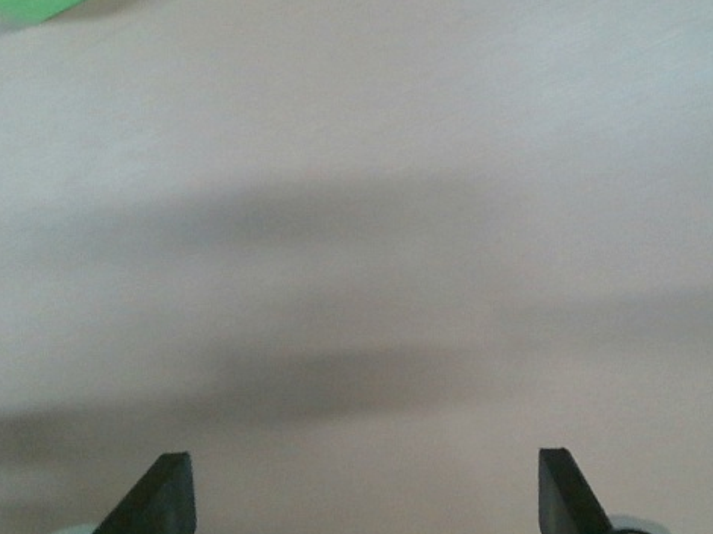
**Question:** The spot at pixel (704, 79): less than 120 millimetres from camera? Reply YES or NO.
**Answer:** NO.

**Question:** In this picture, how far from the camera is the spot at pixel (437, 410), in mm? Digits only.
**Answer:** 295

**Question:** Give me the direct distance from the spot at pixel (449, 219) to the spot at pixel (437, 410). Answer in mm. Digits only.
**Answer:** 97

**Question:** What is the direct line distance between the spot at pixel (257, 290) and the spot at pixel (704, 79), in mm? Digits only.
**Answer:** 229

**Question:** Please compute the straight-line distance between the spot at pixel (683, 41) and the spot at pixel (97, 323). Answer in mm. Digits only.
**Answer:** 312

